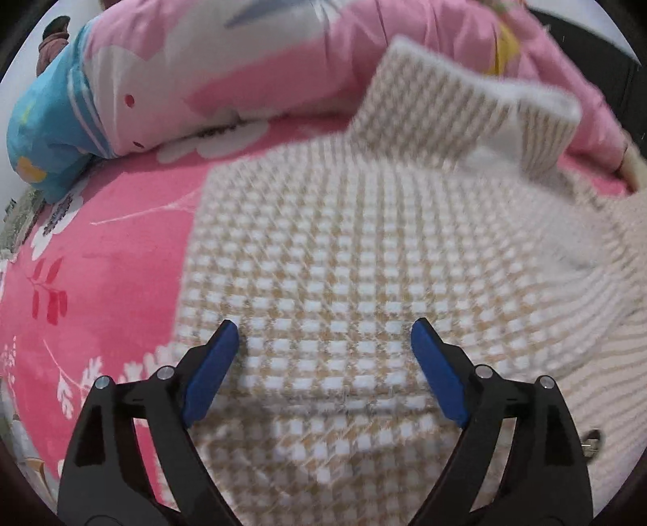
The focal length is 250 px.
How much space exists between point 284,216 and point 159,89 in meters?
0.240

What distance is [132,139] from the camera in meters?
0.259

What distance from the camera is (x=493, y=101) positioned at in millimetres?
138

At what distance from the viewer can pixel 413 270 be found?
0.140 metres

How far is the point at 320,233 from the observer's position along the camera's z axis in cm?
15.9

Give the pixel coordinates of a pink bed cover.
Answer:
(101, 259)

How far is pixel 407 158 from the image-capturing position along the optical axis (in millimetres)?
205

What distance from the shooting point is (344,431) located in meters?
0.100

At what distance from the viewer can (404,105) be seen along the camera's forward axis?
175 mm

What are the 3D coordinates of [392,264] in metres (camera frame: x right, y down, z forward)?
(0.040, 0.004, 0.143)

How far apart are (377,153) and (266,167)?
0.101 meters

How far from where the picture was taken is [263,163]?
0.207 m

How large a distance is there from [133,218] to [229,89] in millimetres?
182

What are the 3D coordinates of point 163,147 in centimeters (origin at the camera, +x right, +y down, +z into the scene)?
(-26.2, -17.9, 31.1)

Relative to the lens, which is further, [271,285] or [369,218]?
[369,218]

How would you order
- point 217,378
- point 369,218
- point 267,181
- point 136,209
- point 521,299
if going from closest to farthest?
point 217,378
point 521,299
point 369,218
point 267,181
point 136,209

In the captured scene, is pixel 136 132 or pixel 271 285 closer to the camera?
pixel 271 285

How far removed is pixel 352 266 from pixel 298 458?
11.0cm
